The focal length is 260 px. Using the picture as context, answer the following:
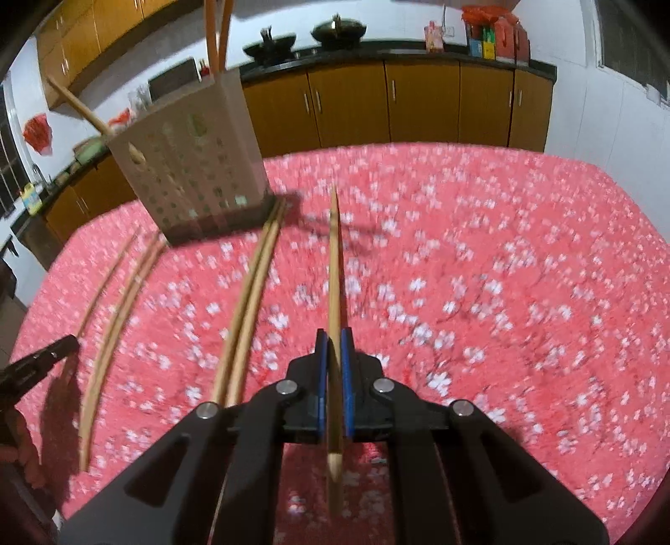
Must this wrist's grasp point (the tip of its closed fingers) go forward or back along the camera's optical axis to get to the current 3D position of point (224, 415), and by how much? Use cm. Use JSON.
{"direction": "back", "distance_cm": 6.3}

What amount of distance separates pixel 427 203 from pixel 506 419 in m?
0.19

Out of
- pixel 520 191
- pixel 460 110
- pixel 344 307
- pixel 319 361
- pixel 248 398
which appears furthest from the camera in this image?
pixel 460 110

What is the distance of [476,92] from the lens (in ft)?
3.23

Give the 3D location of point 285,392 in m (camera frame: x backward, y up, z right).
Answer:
(-0.075, -0.038, -0.015)

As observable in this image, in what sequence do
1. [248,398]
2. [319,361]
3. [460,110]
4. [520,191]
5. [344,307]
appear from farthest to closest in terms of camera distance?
[460,110] → [520,191] → [344,307] → [248,398] → [319,361]

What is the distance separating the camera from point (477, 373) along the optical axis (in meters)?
0.12

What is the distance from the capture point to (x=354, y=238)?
20.2cm

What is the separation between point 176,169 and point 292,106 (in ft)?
3.82

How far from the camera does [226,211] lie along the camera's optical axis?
0.22m

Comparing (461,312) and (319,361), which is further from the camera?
(461,312)

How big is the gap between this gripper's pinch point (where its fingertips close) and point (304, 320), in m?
0.04

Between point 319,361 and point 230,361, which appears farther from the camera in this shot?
point 230,361

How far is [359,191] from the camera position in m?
0.25

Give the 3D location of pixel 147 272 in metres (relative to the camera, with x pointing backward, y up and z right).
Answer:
(-0.218, 0.001, -0.195)

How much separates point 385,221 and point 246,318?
135 millimetres

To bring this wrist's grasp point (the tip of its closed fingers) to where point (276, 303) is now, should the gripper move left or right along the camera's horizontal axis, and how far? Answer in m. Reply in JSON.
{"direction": "left", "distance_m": 0.040}

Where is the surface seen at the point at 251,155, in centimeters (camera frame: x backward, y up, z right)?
(-19.6, 10.1, -7.0)

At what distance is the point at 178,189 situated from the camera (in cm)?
19.4

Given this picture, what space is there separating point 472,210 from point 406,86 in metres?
1.21

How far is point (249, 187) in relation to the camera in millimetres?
204

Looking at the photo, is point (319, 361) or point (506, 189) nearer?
point (319, 361)

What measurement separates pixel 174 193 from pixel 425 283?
22.5 cm

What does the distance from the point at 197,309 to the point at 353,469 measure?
0.505 feet

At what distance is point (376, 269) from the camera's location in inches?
6.99

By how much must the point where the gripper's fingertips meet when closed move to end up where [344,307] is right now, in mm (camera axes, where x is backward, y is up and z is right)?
(-31, 15, 6)

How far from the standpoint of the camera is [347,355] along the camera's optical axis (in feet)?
0.32
